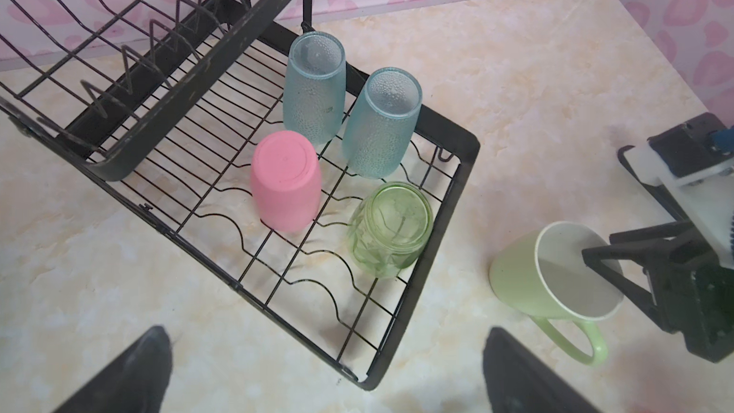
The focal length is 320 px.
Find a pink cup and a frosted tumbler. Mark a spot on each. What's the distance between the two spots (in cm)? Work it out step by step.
Pink cup: at (286, 178), depth ≈ 28.4 cm
Frosted tumbler: at (314, 75), depth ≈ 31.6 cm
Difference across the image ≈ 9.7 cm
Depth difference = 31.6 - 28.4 = 3.2 cm
Straight-line distance = √(difference across the image² + depth difference²) = √(9.7² + 3.2²) = 10.2 cm
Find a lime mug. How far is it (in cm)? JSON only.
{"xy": [565, 285], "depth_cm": 34.0}
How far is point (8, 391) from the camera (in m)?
0.314
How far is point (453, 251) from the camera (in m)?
0.396
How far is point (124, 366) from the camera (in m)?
0.076
